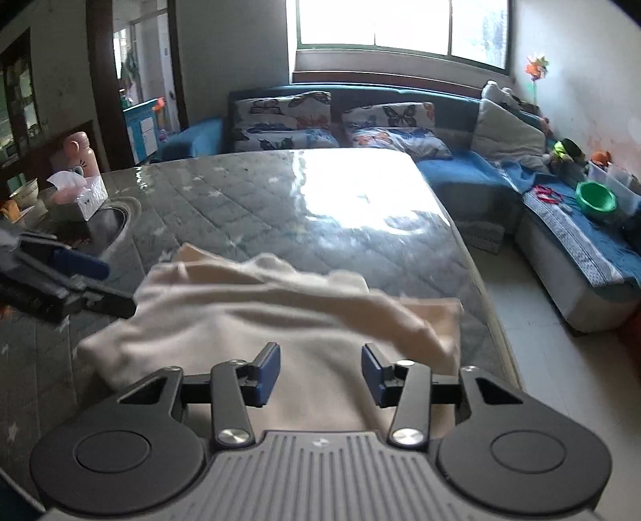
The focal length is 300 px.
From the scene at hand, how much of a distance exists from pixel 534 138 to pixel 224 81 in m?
2.183

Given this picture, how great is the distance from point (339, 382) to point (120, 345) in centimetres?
17.0

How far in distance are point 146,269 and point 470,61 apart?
3.023m

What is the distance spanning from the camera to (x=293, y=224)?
0.358m

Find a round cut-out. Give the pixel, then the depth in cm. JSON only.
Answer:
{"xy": [116, 221], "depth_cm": 39.8}

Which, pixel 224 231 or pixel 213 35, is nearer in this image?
pixel 224 231

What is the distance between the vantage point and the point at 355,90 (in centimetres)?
158.8

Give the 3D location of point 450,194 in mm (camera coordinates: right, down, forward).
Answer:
(627, -413, 1306)

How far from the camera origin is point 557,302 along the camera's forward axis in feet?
3.461

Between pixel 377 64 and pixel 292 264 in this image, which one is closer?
pixel 292 264

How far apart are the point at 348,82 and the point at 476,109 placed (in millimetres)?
925

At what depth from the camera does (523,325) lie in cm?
104.4

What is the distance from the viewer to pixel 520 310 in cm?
110.8

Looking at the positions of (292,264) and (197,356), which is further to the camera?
(292,264)

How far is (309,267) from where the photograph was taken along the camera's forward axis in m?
0.293

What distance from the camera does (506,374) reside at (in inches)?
7.59

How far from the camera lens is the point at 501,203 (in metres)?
1.307

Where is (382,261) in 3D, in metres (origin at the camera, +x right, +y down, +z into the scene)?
(0.062, -0.018, 0.300)
